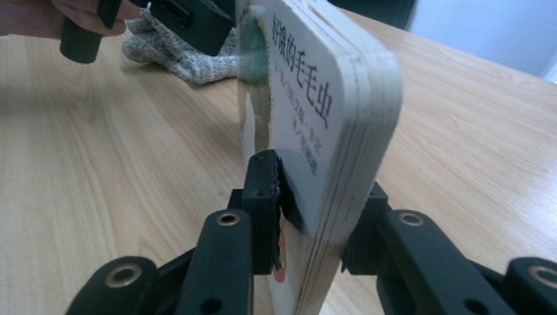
Question: Give me the depth of the point at (x=26, y=22).
Options: 20 cm | 34 cm
Answer: 20 cm

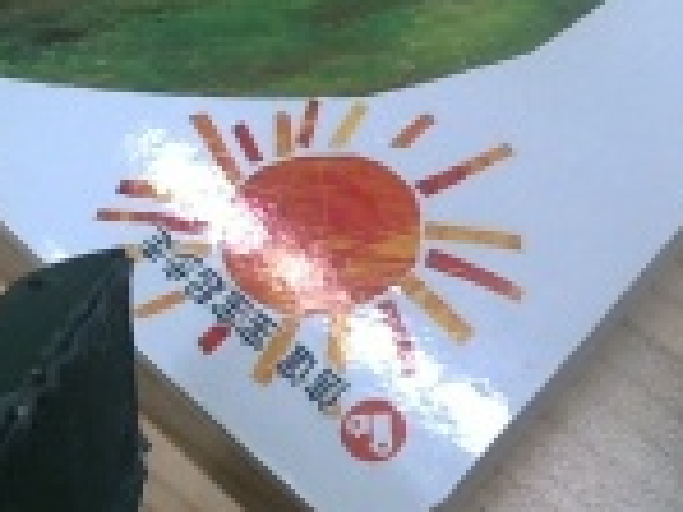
Question: Give me the depth of the book seen at (x=306, y=6).
Options: 9 cm | 14 cm
Answer: 14 cm

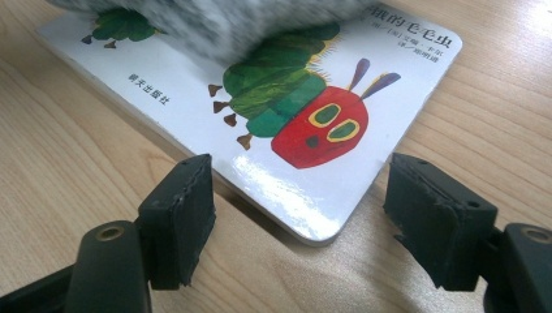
Question: Give me the depth of the point at (x=345, y=278).
Options: 9 cm | 17 cm
Answer: 9 cm

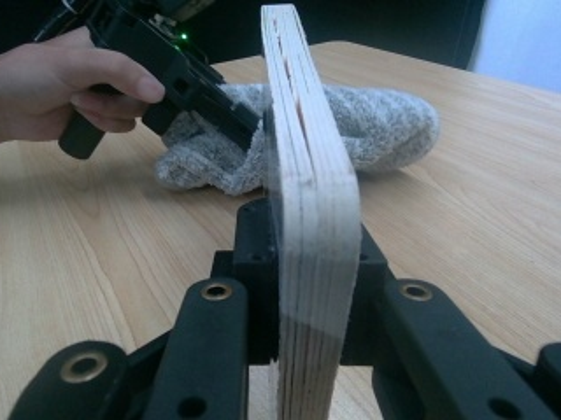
Question: Give me the depth of the point at (x=374, y=263).
Options: 7 cm | 15 cm
Answer: 7 cm

